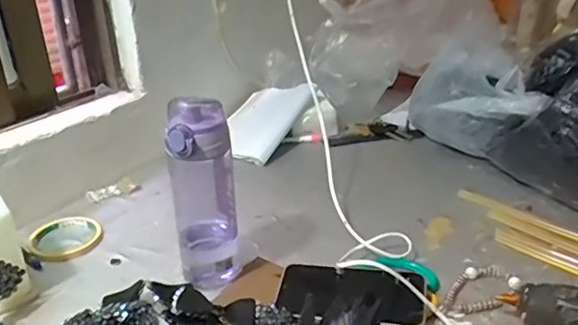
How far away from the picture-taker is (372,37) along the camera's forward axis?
3.425 ft

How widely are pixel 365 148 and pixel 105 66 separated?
1.525 feet

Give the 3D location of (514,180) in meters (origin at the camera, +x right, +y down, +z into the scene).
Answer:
(0.349, 0.028, 0.827)

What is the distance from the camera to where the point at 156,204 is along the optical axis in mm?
794

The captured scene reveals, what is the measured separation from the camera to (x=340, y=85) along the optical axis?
1075 millimetres

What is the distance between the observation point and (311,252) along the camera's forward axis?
0.67 metres

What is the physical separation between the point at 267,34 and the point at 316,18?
0.10 meters

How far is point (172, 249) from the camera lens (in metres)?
0.68

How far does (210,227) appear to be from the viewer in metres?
0.64

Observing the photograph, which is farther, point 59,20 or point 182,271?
point 59,20

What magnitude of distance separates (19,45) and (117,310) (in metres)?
0.46

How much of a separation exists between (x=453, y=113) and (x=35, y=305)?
654mm

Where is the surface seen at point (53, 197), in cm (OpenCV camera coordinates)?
(-34.7, 5.2, 78.8)

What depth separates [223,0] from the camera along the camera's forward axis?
39.17 inches

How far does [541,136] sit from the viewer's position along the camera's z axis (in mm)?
759

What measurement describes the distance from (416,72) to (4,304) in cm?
88.6

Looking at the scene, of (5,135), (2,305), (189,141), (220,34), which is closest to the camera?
(189,141)

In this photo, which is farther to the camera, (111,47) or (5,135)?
(111,47)

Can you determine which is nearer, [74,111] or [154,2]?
[74,111]

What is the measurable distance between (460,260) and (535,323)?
5.82 inches

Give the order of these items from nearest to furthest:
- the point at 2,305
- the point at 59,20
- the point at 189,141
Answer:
the point at 189,141, the point at 2,305, the point at 59,20

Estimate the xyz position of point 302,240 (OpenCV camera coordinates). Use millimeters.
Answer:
(17, 101, 698)

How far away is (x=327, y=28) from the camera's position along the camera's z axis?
3.511 feet
